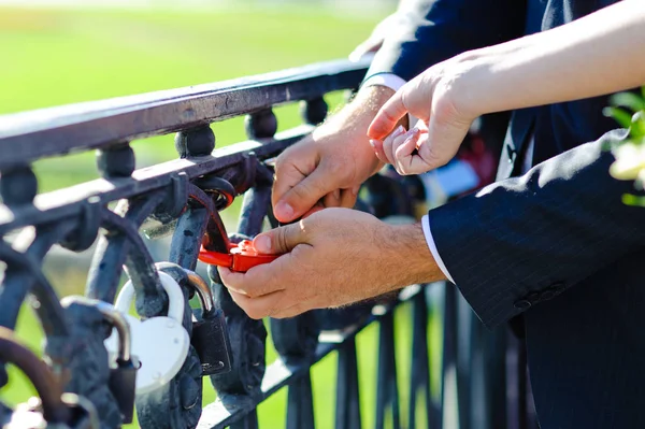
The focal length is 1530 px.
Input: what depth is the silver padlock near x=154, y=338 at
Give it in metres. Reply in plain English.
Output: Depth: 1.41 meters.
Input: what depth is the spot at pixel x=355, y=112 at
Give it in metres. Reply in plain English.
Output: Depth: 1.81 meters.
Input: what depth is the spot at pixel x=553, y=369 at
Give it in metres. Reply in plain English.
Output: Depth: 1.71 meters.
